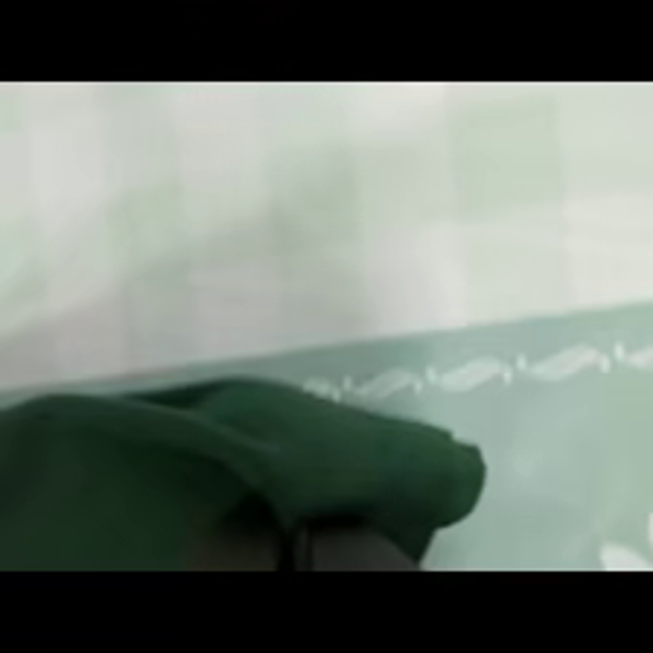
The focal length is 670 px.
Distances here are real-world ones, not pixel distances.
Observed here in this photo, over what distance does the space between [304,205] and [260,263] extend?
0.032 meters

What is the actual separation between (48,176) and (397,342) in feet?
0.632

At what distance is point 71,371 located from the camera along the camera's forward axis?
338 millimetres

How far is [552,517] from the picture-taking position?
268 mm

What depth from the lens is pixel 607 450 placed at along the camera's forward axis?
0.259 metres

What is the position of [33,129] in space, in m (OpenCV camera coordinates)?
(-0.124, -0.116, 0.333)

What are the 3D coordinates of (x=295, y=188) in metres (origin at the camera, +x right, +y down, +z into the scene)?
(0.005, -0.077, 0.294)

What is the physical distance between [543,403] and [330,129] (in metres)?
0.144

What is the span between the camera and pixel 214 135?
30.4 cm

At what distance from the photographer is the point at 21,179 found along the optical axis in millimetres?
338

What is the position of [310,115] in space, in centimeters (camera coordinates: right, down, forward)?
(1.2, -10.7, 28.8)

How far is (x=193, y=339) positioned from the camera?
12.43 inches

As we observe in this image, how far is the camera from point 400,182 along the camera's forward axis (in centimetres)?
27.9

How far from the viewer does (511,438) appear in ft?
0.893

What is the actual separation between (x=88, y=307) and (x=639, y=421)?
25.0cm

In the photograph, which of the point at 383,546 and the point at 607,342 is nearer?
the point at 383,546

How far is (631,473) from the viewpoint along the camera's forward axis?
0.842 feet

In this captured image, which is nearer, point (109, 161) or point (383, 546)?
point (383, 546)

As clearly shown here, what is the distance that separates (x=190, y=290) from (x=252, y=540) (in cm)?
18.9

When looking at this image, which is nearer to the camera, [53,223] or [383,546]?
[383,546]
